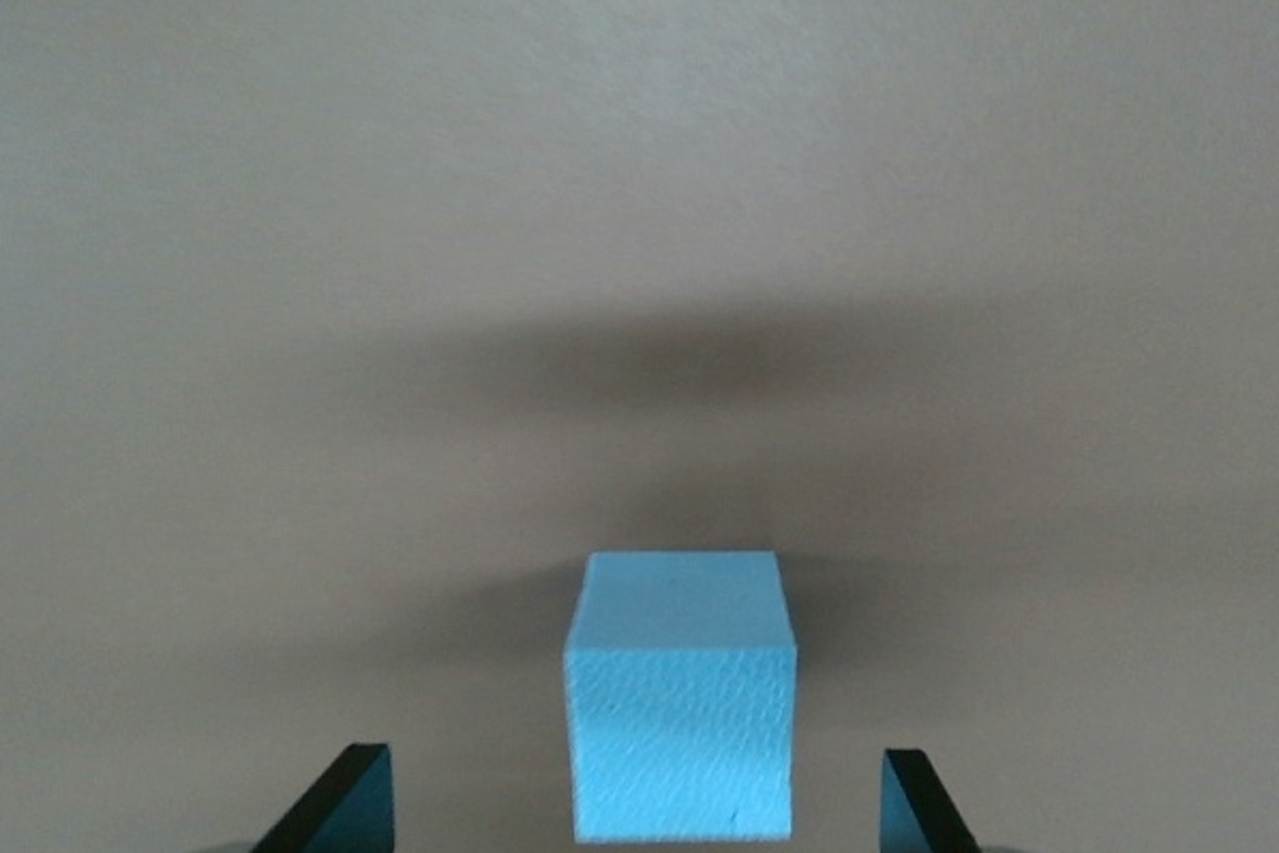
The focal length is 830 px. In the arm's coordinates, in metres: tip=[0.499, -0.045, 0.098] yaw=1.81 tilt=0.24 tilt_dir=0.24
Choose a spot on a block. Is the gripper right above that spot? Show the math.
Block: at (680, 723)
Where the gripper would land: (651, 626)
Offset right in the picture ≈ 0.007 m
Offset up in the picture ≈ -0.024 m
Picture right, in the arm's axes = (cos(yaw), sin(yaw)) = (cos(1.81), sin(1.81)) = (-0.237, 0.972)
Picture up, in the arm's axes = (-sin(yaw), cos(yaw)) = (-0.972, -0.237)
Move = offset right * picture right + offset up * picture up = 0.007 * (-0.237, 0.972) + (-0.024) * (-0.972, -0.237) = (0.022, 0.012) m
Target = tip + move = (0.499, -0.045) + (0.022, 0.012) = (0.521, -0.033) m
Distance to move = sqrt(0.022^2 + 0.012^2) = 0.025 m
Lined up (within 0.02 m)? 0.025 >= 0.02, so no
